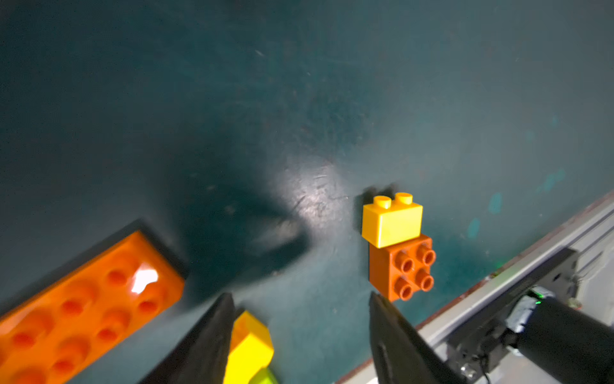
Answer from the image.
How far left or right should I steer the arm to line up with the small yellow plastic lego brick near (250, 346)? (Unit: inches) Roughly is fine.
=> Left: 1 inch.
